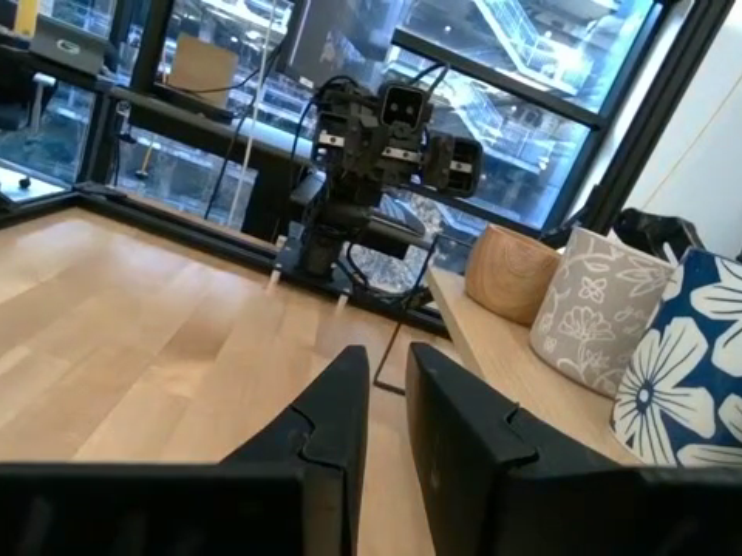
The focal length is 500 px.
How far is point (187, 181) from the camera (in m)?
2.687
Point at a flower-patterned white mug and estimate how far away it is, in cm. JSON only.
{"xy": [724, 380], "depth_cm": 22.7}
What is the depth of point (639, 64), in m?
3.016
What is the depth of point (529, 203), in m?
3.469
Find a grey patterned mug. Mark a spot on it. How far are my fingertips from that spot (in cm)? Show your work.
Where the fingertips would meet: pixel (388, 370), depth ≈ 11.0 cm
Grey patterned mug: pixel (609, 280), depth ≈ 31.3 cm
Forward = object depth - fingertip depth = 31.3 - 11.0 = 20.3 cm
Right of the fingertips ≈ 15.8 cm
Down from the fingertips ≈ -2.1 cm
Total distance = sqrt(forward^2 + right^2 + down^2) = sqrt(20.3^2 + 15.8^2 + (-2.1)^2) = 25.8 cm
